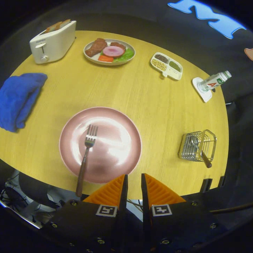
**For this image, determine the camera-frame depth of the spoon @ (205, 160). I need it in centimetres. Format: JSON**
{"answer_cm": 22.1}

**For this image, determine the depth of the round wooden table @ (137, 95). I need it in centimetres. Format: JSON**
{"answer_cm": 36.0}

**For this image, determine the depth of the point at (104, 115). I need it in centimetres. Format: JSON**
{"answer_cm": 29.4}

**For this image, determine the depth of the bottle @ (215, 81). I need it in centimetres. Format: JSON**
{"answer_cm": 37.0}

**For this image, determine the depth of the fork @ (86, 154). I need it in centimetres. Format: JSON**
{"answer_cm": 26.1}

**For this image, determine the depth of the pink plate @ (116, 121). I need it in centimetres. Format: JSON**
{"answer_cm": 30.2}

